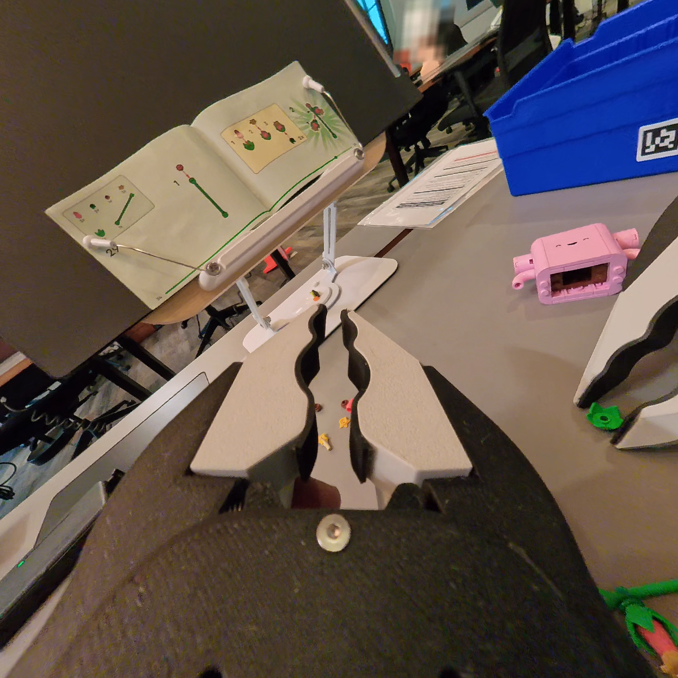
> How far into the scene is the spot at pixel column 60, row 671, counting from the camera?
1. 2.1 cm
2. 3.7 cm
2. 3.7 cm
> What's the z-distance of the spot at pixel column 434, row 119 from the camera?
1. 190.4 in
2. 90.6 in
2. 90.6 in
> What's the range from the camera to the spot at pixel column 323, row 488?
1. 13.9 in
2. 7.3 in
2. 7.3 in
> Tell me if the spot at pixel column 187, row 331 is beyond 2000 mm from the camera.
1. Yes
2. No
1. Yes
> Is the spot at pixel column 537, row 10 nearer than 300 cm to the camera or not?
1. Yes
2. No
1. Yes
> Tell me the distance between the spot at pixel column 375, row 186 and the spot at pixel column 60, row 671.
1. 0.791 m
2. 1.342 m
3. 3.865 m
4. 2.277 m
3. 3.865 m
